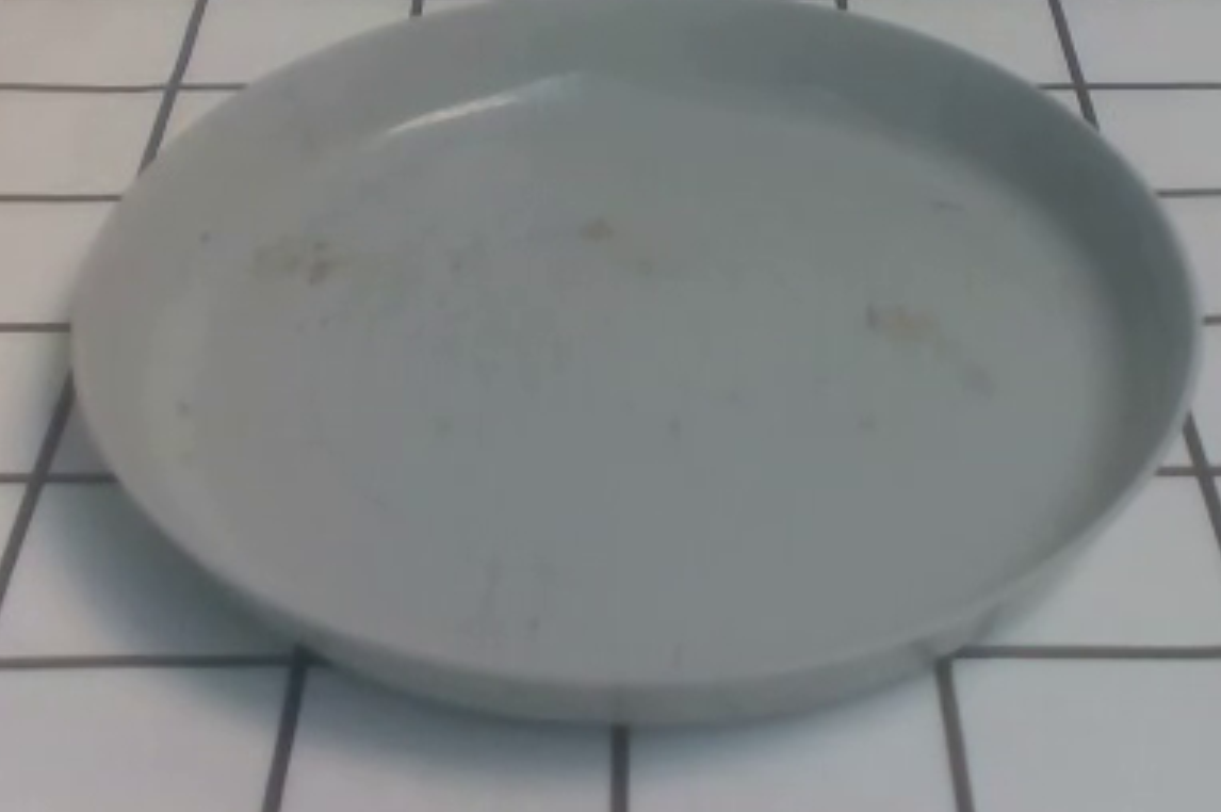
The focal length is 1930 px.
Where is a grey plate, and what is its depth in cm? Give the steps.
Pixel: (650, 359)
Endpoints: (75, 358), (1193, 358)
Span in the image = 1193 - 75 = 1118 px
Real span ≈ 18.9 cm
Depth = focal length · real span / span in the image = 1930 · 18.9 / 1118 = 32.6 cm
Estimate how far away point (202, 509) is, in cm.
32.0
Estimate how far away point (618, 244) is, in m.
0.379
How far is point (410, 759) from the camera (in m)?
0.286
